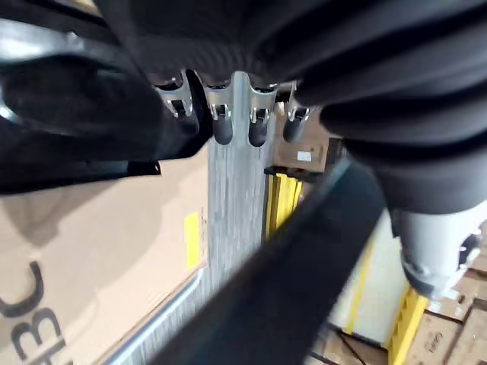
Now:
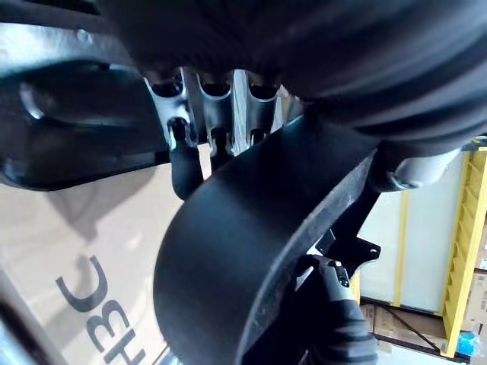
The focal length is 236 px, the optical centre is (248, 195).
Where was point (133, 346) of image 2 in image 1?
[61, 356]
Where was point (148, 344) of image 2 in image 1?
[78, 355]
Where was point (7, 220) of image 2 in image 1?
out of view
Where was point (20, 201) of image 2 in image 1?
out of view
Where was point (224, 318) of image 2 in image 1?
out of view
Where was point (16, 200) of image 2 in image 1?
out of view
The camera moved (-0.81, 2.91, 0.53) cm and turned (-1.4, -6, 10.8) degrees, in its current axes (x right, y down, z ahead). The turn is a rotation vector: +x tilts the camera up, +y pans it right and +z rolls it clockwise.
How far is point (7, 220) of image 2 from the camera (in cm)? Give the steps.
Same point in image 1: out of view, so can't triangulate
Estimated depth ≈ 18.5 cm
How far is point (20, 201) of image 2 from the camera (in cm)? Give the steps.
Same point in image 1: out of view, so can't triangulate
Estimated depth ≈ 18.9 cm
